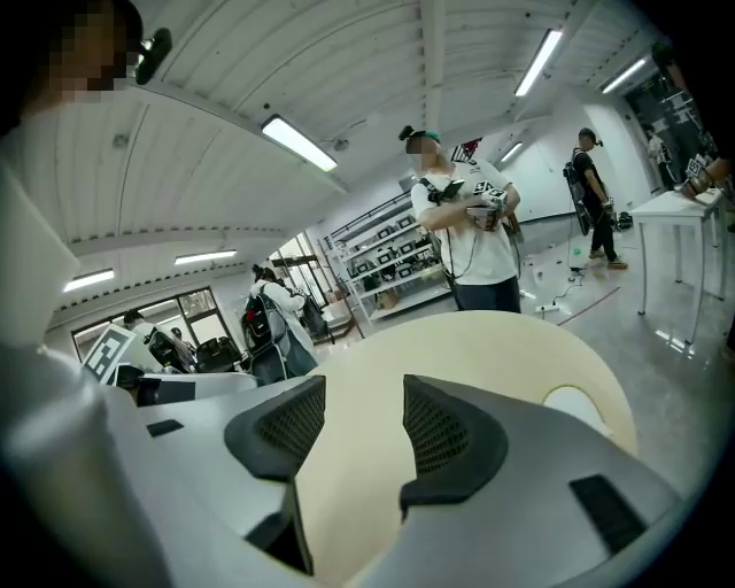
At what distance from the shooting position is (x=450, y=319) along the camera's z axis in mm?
670

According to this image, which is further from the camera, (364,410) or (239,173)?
(239,173)

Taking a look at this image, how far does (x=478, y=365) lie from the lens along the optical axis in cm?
38.2

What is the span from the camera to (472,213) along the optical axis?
64.7cm

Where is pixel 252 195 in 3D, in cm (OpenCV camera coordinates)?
(-176.6, -148.7, 229.0)

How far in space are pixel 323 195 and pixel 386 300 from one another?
262.4 centimetres

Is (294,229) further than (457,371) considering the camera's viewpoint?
Yes

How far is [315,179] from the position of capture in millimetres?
2765

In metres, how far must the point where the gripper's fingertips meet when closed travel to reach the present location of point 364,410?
0.443

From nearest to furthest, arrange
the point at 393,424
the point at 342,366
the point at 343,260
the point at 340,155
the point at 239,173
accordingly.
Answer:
the point at 393,424 < the point at 342,366 < the point at 239,173 < the point at 340,155 < the point at 343,260

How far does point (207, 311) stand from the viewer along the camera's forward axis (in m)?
3.561

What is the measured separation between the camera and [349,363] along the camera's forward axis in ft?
2.402

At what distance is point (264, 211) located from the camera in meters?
2.926

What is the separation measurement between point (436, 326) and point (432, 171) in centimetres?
81.1

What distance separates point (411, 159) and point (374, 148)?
7.984 feet

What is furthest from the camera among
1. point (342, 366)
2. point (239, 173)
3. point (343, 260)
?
point (343, 260)

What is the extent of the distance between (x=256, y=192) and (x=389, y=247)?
8.209 feet

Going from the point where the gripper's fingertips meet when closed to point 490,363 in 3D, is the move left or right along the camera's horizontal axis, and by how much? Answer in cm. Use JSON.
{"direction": "right", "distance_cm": 33.4}

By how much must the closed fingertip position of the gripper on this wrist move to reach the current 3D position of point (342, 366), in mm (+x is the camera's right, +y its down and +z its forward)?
(-82, 293, 619)

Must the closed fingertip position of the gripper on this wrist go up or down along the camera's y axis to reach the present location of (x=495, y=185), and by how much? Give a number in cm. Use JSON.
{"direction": "up", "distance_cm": 58.8}

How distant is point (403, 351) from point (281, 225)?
4.287 m

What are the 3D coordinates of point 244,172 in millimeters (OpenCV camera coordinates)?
(-1563, -1530, 1756)

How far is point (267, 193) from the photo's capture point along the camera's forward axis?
8.027ft

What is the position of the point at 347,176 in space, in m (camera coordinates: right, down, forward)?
(-0.311, -2.273, 3.123)

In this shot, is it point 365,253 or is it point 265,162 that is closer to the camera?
point 265,162

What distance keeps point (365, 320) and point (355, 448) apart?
367.0 centimetres

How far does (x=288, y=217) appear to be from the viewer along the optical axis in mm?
3674
